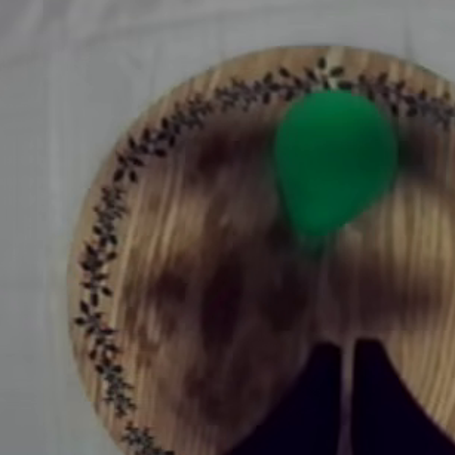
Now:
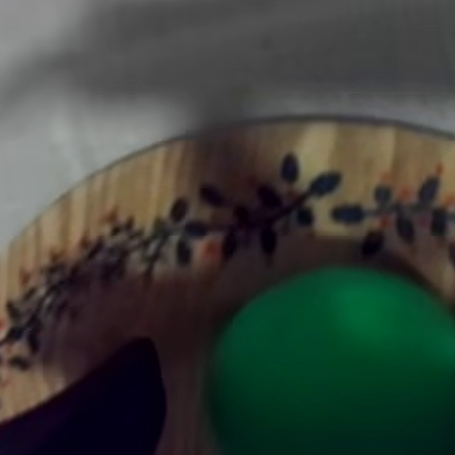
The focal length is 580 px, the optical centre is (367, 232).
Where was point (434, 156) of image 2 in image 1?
[386, 64]
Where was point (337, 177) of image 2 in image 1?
[342, 69]
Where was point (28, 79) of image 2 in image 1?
[194, 16]
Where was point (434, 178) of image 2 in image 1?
[385, 73]
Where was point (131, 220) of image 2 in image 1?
[243, 81]
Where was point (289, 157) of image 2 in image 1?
[322, 58]
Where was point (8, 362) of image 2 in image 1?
[153, 151]
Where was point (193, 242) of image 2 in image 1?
[272, 93]
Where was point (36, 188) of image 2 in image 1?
[190, 68]
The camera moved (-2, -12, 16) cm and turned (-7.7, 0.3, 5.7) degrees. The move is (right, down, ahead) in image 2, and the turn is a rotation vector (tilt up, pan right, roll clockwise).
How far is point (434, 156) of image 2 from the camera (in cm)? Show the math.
Same point in image 1: (386, 64)
Lens distortion: too large to triangulate
Estimated depth ~ 14.5 cm
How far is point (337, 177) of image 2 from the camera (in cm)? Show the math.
Same point in image 1: (342, 69)
Lens distortion: too large to triangulate
Estimated depth ~ 14.7 cm
